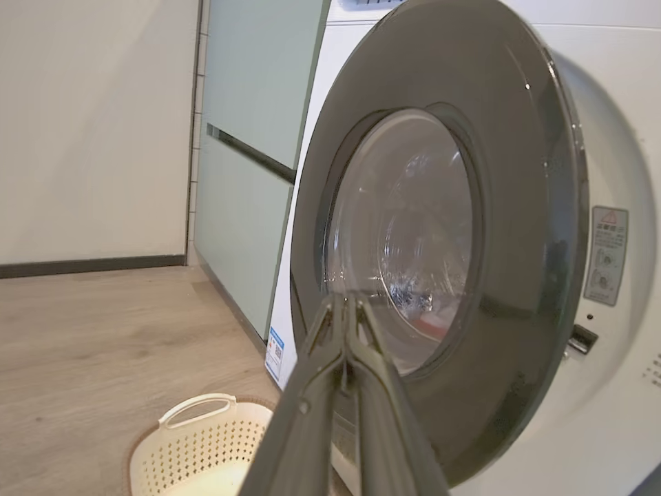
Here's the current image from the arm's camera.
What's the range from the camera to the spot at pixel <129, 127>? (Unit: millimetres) About 963 mm from the camera.
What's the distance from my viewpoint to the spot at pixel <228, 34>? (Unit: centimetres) Maybe 81.2 cm.
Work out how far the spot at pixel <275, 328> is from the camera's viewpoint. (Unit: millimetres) I'd say 743 mm.
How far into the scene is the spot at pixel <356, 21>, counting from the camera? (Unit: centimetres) Estimated at 46.4 cm.
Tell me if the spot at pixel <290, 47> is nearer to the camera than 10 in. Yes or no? no
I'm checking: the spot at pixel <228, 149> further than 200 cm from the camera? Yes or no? no
